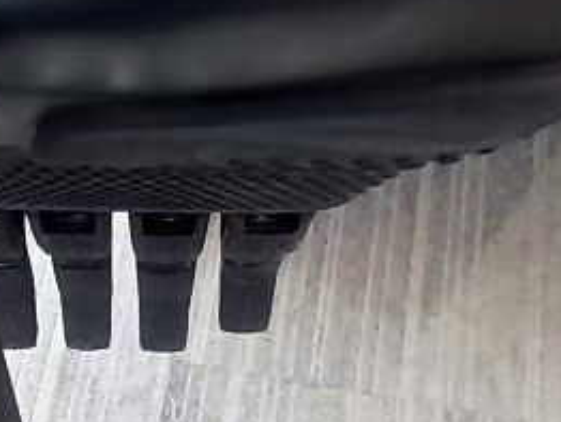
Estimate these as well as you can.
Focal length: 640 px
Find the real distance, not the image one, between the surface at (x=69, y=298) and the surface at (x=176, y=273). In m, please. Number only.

0.03

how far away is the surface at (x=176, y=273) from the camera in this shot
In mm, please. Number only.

150

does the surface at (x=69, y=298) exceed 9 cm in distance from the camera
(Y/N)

Y

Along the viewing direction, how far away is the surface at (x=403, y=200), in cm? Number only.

73

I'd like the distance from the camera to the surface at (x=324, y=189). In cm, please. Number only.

9

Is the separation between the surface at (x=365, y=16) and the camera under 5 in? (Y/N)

Y

